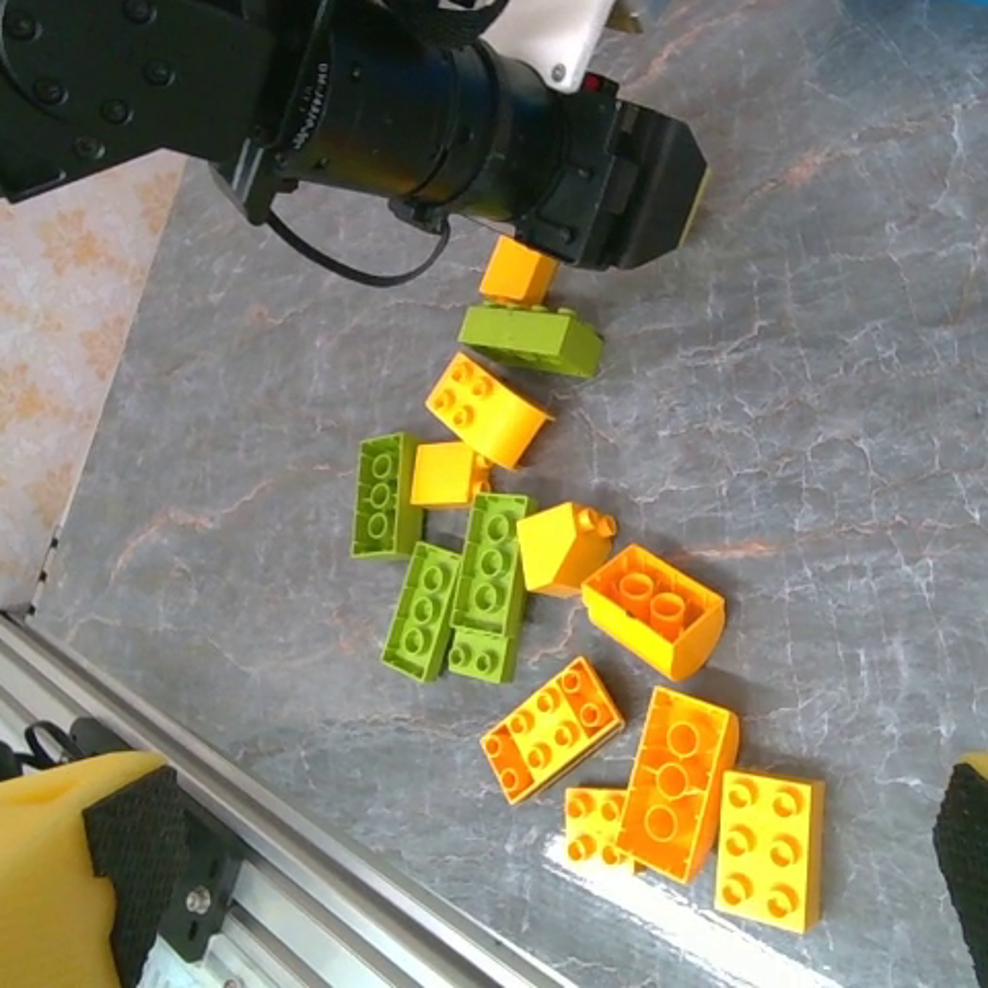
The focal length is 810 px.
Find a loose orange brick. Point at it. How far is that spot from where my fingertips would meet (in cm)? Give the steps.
Where the fingertips would meet: pixel (559, 789), depth: about 9.3 cm
Loose orange brick: pixel (517, 270), depth: about 40.9 cm
Forward = object depth - fingertip depth = 40.9 - 9.3 = 31.6 cm
Right of the fingertips: about -2.0 cm
Down from the fingertips: about -14.5 cm
Total distance = sqrt(forward^2 + right^2 + down^2) = sqrt(31.6^2 + (-2.0)^2 + (-14.5)^2) = 34.8 cm
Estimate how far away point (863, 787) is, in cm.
28.3
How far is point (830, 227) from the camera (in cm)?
33.8
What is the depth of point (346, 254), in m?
0.518
